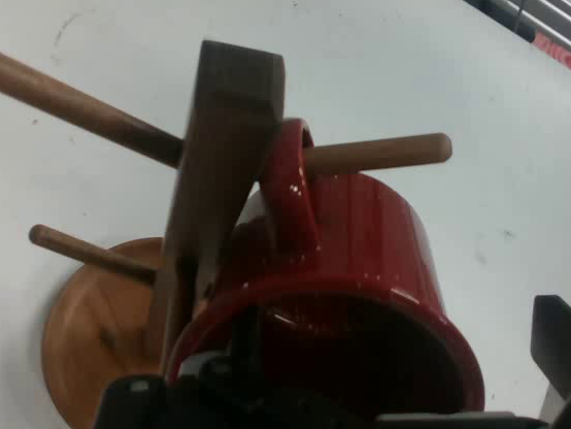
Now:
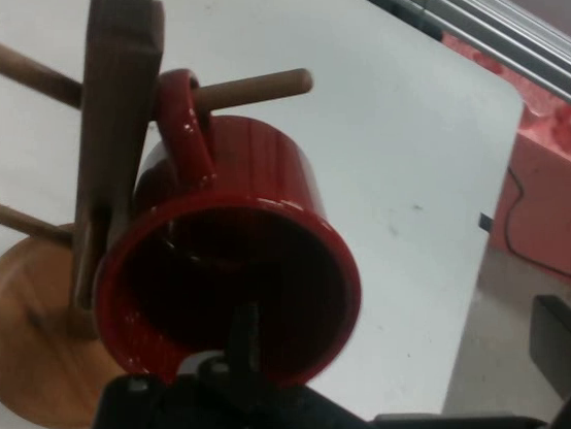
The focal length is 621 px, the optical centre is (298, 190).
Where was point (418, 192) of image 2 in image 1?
[511, 216]
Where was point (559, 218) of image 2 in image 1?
out of view
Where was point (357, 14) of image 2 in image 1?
[450, 17]
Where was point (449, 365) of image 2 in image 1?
[538, 413]
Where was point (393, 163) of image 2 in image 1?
[484, 183]
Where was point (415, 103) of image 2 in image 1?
[511, 117]
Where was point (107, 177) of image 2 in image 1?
[199, 233]
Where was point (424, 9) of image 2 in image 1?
[520, 10]
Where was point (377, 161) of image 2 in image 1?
[467, 180]
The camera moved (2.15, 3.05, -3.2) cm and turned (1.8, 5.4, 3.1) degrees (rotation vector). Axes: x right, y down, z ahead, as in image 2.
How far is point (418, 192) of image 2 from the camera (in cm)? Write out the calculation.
In image 1: (511, 216)
Lens distortion: small
With the camera's turn undone = (511, 216) rotated by (-1.8, -5.4, -3.1) degrees = (449, 225)
Shift in y = 225 - 192 = 33 px
Pixels from centre = 225 - 190 = 35 px
Depth = (focal length * move down - pixels from centre * move ahead) / shift = (621 * 3.05 - 35 * (-3.2)) / 33 = (1894.05 - (-112)) / 33 = 2006.05 / 33 = 60.8 cm
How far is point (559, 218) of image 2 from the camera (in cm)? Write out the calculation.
In image 1: out of view, so can't triangulate
Estimated depth ≈ 121.1 cm
